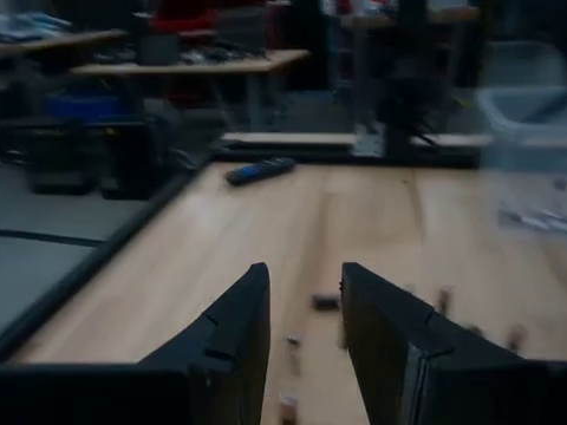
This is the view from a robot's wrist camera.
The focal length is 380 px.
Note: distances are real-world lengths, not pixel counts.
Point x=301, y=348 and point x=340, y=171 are 0.412 metres apart.
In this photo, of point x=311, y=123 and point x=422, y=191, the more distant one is point x=311, y=123.
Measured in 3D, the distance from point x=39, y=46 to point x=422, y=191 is 3.312 metres.
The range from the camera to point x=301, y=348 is 0.353 metres.
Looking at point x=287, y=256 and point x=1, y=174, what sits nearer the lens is point x=287, y=256.
